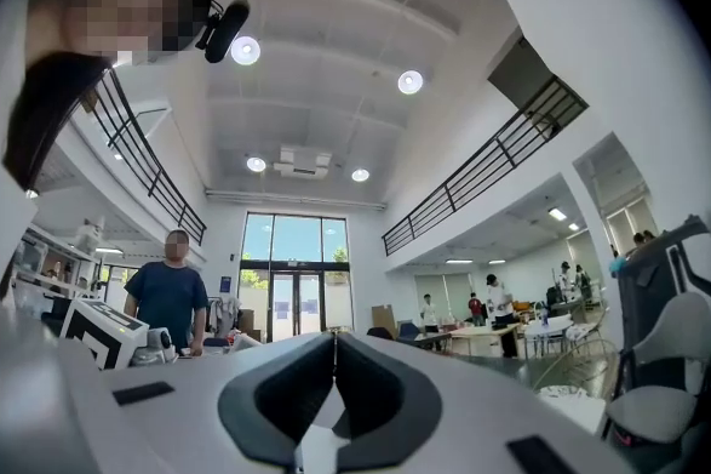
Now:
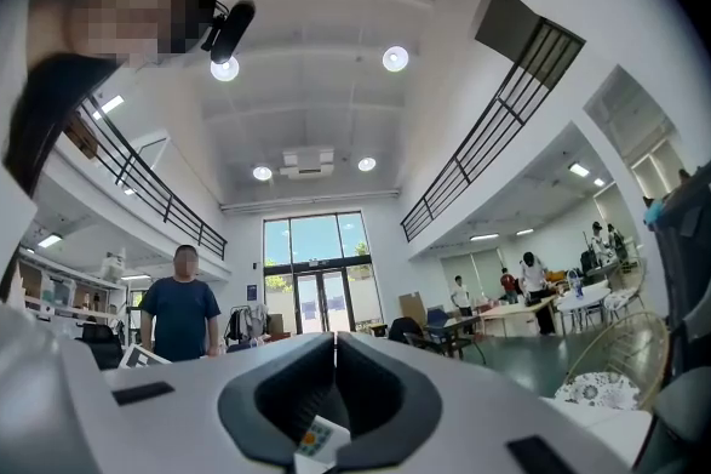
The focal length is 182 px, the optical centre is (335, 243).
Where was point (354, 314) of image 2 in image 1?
[326, 319]
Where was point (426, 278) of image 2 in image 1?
[400, 292]
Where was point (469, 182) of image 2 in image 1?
[454, 209]
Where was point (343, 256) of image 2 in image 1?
[322, 260]
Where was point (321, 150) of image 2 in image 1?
[319, 153]
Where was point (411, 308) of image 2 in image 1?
[382, 319]
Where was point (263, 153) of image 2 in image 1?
[259, 144]
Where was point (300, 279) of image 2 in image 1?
[277, 277]
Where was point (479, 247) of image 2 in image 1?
[451, 270]
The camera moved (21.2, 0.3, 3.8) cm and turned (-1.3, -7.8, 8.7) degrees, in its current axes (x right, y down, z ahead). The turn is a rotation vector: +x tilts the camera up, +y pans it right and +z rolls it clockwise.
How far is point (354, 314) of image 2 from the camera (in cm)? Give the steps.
Match in image 1: (326, 319)
Lens distortion: small
Corrected for the turn = (326, 319) rotated by (1.3, 7.8, -8.7) degrees = (362, 313)
Disparity in x = 362 - 354 = 8 px, too small to triangulate
Depth ≈ 521.5 cm
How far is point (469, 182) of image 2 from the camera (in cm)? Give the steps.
Match in image 1: (454, 209)
Lens distortion: too large to triangulate
Depth ≈ 309.9 cm
